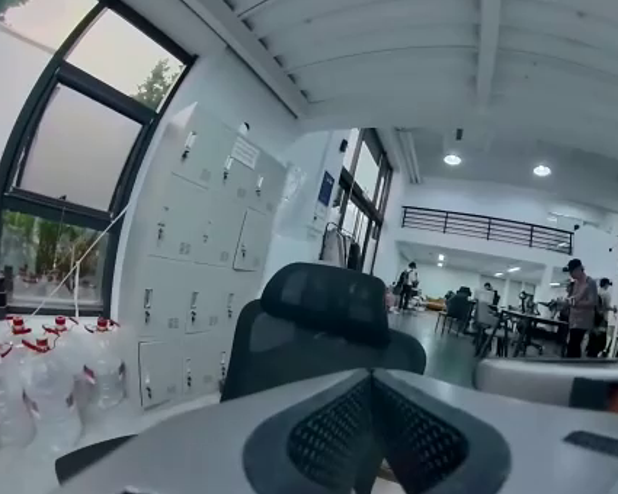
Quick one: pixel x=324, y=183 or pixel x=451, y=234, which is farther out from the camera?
pixel x=451, y=234
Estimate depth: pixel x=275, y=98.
about 7.2 feet
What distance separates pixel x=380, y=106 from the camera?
about 6.3 feet
